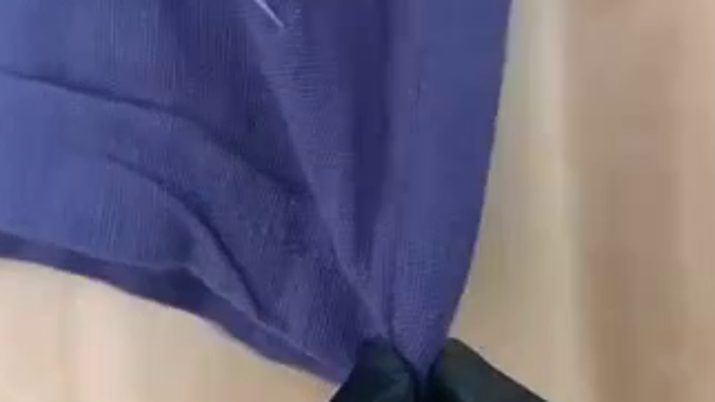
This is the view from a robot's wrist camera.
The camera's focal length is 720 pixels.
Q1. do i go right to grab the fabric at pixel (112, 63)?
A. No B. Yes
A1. A

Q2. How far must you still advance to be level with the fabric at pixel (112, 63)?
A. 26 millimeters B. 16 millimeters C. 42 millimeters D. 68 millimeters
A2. C

